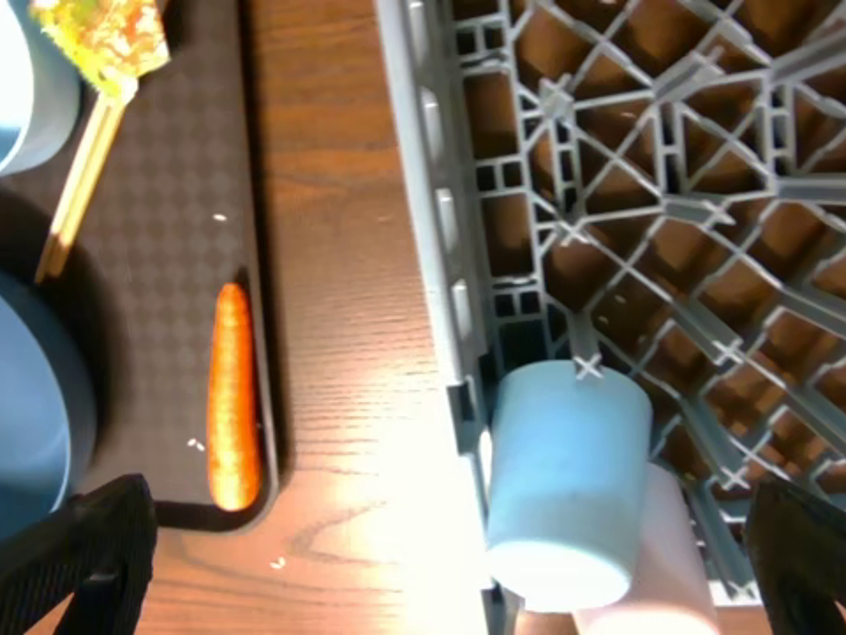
(1) Left/right offset of the light-blue cup seen at [566, 477] with respect to the end effector?
[A] 4.3 cm left [B] 4.3 cm right
Solution: [B]
(2) Measured only along the gripper's pointing direction, how far away from the fingertips is the light-blue cup seen at [566, 477]?
[A] 5.7 cm [B] 10.9 cm [C] 21.1 cm
Solution: [B]
